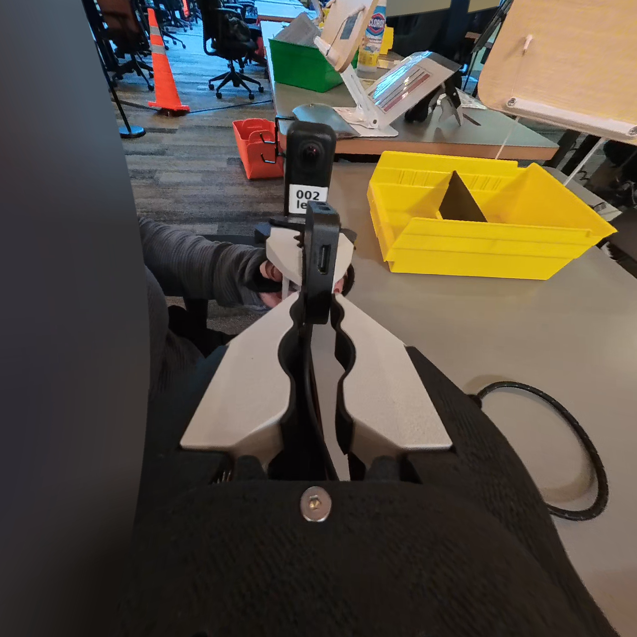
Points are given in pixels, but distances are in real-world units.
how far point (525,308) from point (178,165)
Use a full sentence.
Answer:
Going straight from point (525,308) to point (178,165) covers 2502 mm.
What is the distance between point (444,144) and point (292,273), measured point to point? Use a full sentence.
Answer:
The distance separating point (444,144) and point (292,273) is roughly 727 mm.
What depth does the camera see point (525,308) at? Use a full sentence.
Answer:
Point (525,308) sits 396 mm from the camera.
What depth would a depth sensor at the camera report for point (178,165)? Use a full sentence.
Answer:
From the lens, point (178,165) is about 2098 mm away.
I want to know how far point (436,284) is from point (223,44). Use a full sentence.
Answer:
Measured in 3D, the distance from point (436,284) to point (223,44) is 4088 mm.
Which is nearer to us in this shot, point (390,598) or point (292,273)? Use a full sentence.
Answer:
Comparing point (390,598) with point (292,273), the nearer to the camera is point (390,598).
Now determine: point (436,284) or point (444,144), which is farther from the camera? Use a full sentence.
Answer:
Comparing point (444,144) and point (436,284), the more distant object is point (444,144).
